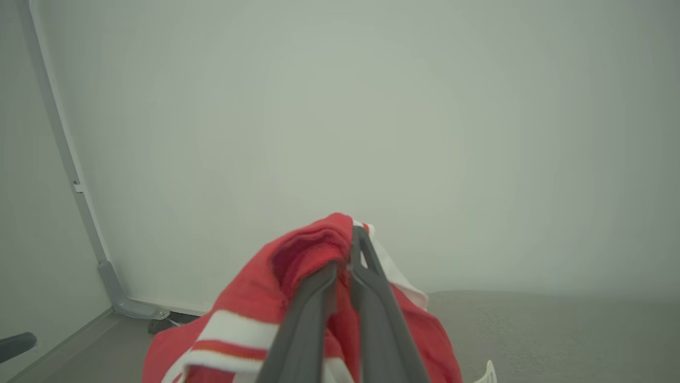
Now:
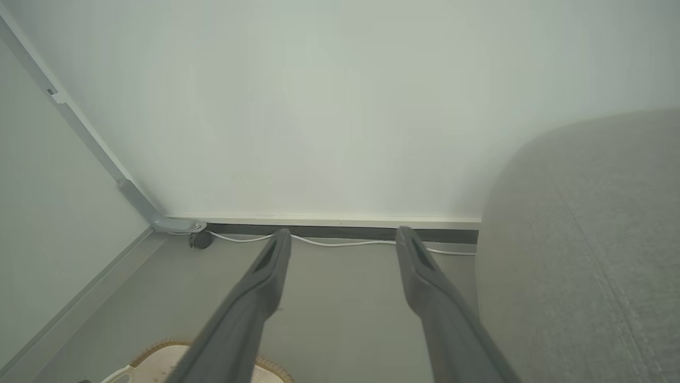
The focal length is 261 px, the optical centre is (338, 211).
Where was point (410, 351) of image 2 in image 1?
out of view
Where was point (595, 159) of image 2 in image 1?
[441, 319]
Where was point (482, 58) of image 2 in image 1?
[400, 237]
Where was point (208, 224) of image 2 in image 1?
[171, 313]
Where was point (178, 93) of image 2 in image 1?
[191, 211]
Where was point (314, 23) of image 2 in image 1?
[304, 198]
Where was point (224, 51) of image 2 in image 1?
[239, 196]
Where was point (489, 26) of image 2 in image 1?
[404, 223]
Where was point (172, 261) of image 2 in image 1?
[124, 345]
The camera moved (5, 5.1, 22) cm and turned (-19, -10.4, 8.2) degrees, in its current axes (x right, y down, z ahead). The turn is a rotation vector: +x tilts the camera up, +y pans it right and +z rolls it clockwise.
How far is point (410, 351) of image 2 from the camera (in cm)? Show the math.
Same point in image 1: out of view, so can't triangulate
Estimated depth ≈ 46.2 cm
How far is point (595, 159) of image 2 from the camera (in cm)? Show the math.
Same point in image 1: (441, 319)
Lens distortion: too large to triangulate
Estimated depth ≈ 21.6 cm
